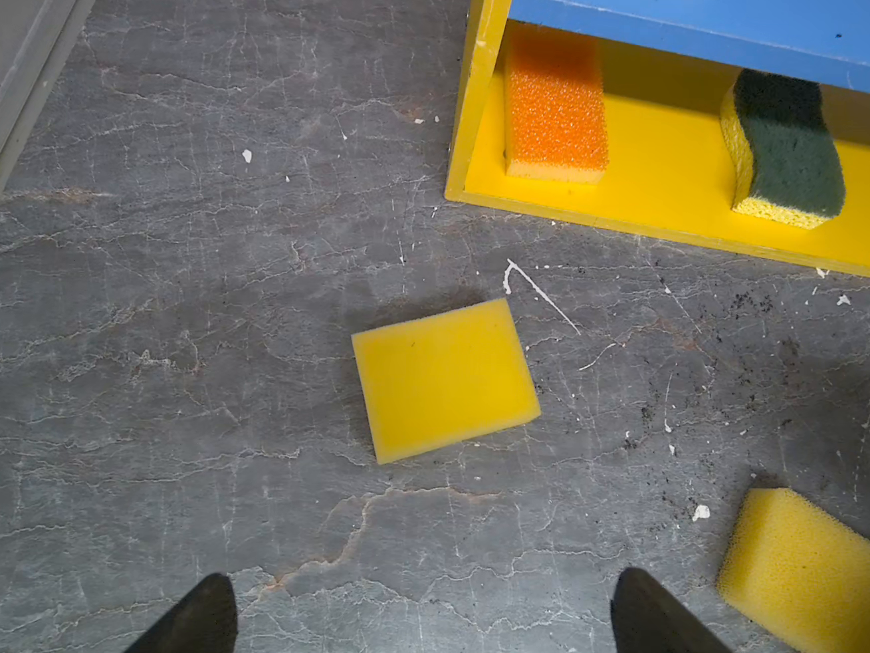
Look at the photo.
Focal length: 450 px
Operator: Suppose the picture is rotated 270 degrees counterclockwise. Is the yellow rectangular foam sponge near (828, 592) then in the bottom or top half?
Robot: bottom
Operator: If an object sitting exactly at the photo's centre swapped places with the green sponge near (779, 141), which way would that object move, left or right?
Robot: right
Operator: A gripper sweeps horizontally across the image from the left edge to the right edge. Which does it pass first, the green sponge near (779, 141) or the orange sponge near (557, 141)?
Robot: the orange sponge
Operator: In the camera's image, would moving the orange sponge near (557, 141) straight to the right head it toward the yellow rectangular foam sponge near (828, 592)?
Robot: yes
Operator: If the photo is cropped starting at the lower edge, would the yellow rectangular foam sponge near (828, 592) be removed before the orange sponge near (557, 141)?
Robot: yes
